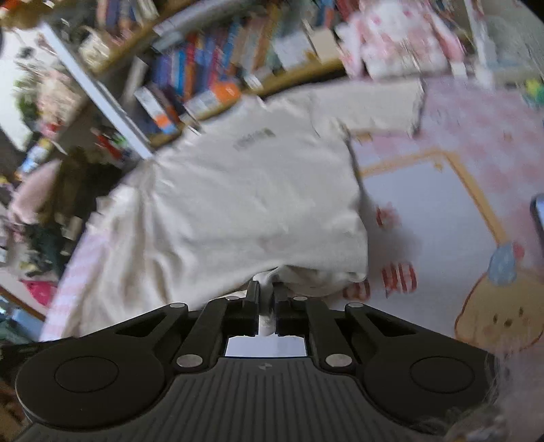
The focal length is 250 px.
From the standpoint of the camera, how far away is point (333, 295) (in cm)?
19.1

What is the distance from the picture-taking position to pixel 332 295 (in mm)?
190

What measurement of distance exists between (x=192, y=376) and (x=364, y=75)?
0.54 meters

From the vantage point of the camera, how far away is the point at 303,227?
0.820 ft

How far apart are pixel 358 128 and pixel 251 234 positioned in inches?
8.23

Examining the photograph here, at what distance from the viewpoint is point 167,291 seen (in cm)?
29.0

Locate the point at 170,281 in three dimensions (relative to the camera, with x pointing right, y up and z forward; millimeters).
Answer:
(-115, -69, 298)

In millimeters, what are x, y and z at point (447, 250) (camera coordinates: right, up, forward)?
(152, -20, 168)

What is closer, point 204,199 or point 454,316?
point 454,316

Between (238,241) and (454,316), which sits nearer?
(454,316)

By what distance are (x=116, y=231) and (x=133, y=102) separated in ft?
1.26

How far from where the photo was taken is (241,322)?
8.8cm

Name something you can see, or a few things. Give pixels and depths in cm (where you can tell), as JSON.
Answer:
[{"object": "bookshelf", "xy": [204, 78], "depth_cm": 56.7}, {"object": "cartoon mat", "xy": [442, 218], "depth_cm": 18.6}, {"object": "pink plush rabbit", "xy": [401, 41], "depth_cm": 29.9}, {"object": "phone", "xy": [539, 218]}]

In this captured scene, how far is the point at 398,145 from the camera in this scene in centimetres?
26.6

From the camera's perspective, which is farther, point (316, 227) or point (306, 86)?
point (306, 86)

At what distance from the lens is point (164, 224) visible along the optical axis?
15.49 inches

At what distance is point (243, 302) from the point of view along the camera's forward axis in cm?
9.9

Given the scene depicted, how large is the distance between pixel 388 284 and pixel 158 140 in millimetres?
681
